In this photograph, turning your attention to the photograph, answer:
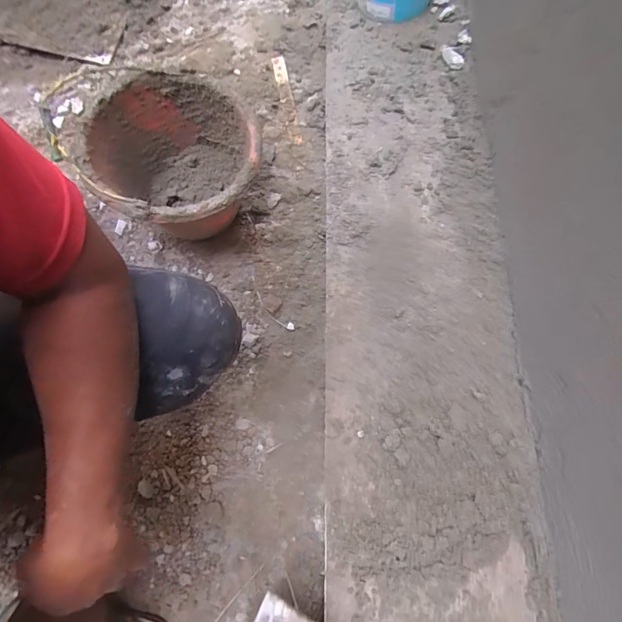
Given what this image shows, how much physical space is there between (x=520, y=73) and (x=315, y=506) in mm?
806

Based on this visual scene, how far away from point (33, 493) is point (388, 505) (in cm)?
61.2

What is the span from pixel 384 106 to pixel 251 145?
1.088 ft

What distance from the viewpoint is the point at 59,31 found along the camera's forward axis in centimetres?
90.2

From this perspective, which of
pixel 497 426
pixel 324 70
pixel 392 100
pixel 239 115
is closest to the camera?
pixel 497 426

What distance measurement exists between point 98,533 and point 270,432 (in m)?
0.371

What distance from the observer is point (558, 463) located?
19.81 inches

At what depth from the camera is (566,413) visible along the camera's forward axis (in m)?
0.492

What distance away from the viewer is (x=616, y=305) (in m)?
0.415

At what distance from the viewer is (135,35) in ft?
3.034

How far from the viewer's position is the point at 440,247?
67.2cm

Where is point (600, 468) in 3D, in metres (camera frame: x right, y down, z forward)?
(0.335, 0.182, 0.429)

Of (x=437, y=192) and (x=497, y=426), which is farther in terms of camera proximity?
(x=437, y=192)

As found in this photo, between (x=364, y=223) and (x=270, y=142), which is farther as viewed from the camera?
(x=270, y=142)

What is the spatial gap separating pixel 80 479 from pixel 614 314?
0.558 m

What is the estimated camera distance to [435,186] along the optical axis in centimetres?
70.2

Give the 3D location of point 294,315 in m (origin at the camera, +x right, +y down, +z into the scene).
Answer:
(-0.031, 0.009, 0.700)

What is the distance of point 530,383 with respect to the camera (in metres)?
0.570

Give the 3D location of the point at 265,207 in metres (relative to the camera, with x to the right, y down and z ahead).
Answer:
(-0.097, -0.218, 0.785)

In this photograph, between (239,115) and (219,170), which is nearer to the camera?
(239,115)

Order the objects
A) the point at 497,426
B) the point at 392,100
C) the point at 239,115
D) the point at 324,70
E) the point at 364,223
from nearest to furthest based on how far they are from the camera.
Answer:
the point at 497,426, the point at 239,115, the point at 364,223, the point at 392,100, the point at 324,70

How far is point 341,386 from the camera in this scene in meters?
0.613

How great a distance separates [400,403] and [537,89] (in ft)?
1.835
